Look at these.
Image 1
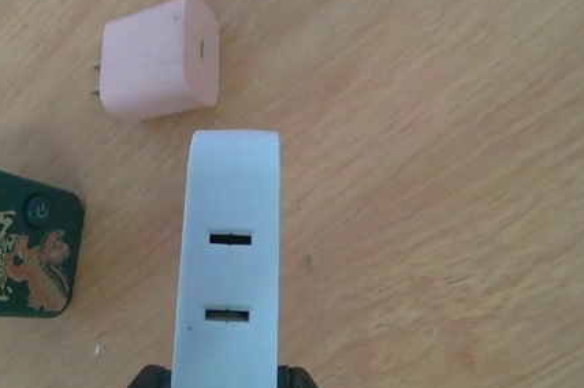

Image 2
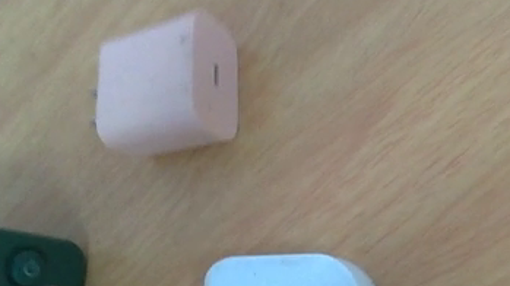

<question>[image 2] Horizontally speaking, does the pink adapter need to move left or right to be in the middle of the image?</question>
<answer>right</answer>
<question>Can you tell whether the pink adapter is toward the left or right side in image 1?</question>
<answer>left</answer>
